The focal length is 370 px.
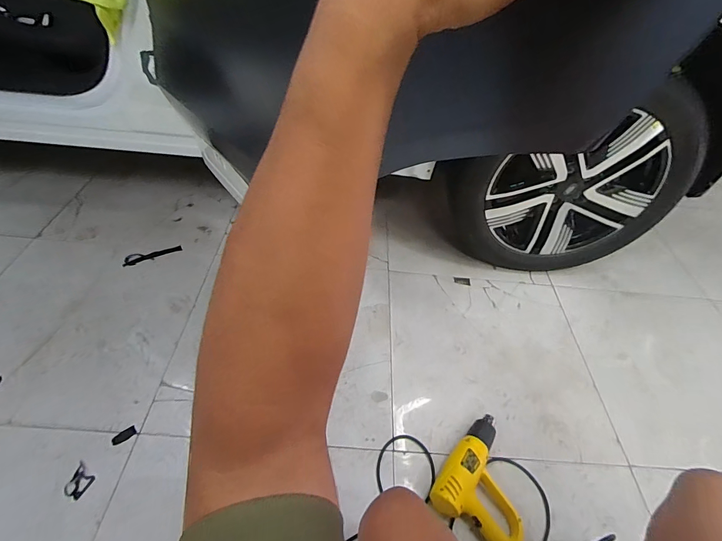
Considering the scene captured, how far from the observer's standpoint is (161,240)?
139.5cm

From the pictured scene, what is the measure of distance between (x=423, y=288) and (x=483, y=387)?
38.7 cm

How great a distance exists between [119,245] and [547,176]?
1451mm

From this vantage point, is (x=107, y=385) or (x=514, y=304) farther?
(x=514, y=304)

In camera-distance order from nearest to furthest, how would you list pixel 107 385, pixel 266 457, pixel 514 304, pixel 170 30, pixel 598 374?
pixel 266 457 → pixel 170 30 → pixel 107 385 → pixel 598 374 → pixel 514 304

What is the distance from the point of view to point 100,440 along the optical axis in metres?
0.894

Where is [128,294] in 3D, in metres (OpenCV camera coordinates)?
(-0.734, 0.075, 1.172)

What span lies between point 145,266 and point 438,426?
3.476 ft

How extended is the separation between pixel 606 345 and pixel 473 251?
52.1 cm

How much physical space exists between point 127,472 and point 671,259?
1918 millimetres

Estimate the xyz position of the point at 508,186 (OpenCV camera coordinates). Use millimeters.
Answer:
(453, -260, 1142)

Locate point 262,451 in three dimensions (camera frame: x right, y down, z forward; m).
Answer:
(-0.051, 0.094, 0.192)

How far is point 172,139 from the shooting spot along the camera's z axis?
113.7 centimetres

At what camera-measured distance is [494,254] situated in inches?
53.35

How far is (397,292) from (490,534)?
70.4 centimetres

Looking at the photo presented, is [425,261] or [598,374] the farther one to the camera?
[425,261]

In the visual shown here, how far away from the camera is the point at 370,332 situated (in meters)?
1.140

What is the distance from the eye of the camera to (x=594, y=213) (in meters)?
1.220

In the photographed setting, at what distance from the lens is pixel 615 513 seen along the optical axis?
0.864 m

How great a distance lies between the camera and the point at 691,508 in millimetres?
496

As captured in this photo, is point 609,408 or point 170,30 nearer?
point 170,30

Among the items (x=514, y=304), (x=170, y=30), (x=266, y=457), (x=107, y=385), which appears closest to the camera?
(x=266, y=457)

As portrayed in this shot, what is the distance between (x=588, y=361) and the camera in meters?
1.149
